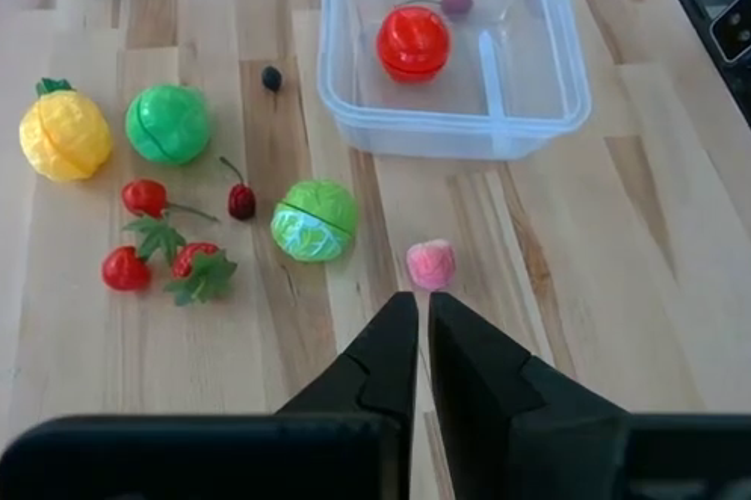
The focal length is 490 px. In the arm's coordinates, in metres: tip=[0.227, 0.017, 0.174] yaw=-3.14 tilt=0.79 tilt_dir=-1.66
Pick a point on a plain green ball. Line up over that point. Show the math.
Plain green ball: at (168, 121)
Spot straight below the gripper: (374, 408)
Offset right in the picture ≈ -0.131 m
Offset up in the picture ≈ 0.161 m
Picture right, in the arm's axes = (cos(yaw), sin(yaw)) = (cos(-3.14), sin(-3.14)) = (-1.000, -0.002)
Picture up, in the arm's axes = (-sin(yaw), cos(yaw)) = (0.002, -1.000)
Move = offset right × picture right + offset up × picture up = -0.131 × (-1.000, -0.002) + 0.161 × (0.002, -1.000) = (0.131, -0.161) m
New position = tip + move = (0.227, 0.017) + (0.131, -0.161) = (0.358, -0.144) m
Length of the move = √(0.131² + (-0.161)²) = 0.208 m
Lined up already (within 0.02 m)? 0.208 ≥ 0.02, so no
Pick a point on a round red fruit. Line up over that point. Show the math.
Round red fruit: at (126, 272)
Spot straight below the gripper: (374, 408)
Offset right in the picture ≈ -0.147 m
Offset up in the picture ≈ 0.071 m
Picture right, in the arm's axes = (cos(yaw), sin(yaw)) = (cos(-3.14), sin(-3.14)) = (-1.000, -0.002)
Picture up, in the arm's axes = (-sin(yaw), cos(yaw)) = (0.002, -1.000)
Move = offset right × picture right + offset up × picture up = -0.147 × (-1.000, -0.002) + 0.071 × (0.002, -1.000) = (0.147, -0.071) m
New position = tip + move = (0.227, 0.017) + (0.147, -0.071) = (0.374, -0.054) m
Length of the move = √(0.147² + (-0.071)²) = 0.163 m
Lined up already (within 0.02 m)? 0.163 ≥ 0.02, so no
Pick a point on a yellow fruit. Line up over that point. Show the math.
Yellow fruit: at (65, 130)
Spot straight below the gripper: (374, 408)
Offset right in the picture ≈ -0.188 m
Offset up in the picture ≈ 0.149 m
Picture right, in the arm's axes = (cos(yaw), sin(yaw)) = (cos(-3.14), sin(-3.14)) = (-1.000, -0.002)
Picture up, in the arm's axes = (-sin(yaw), cos(yaw)) = (0.002, -1.000)
Move = offset right × picture right + offset up × picture up = -0.188 × (-1.000, -0.002) + 0.149 × (0.002, -1.000) = (0.188, -0.149) m
New position = tip + move = (0.227, 0.017) + (0.188, -0.149) = (0.415, -0.132) m
Length of the move = √(0.188² + (-0.149)²) = 0.240 m
Lined up already (within 0.02 m)? 0.240 ≥ 0.02, so no
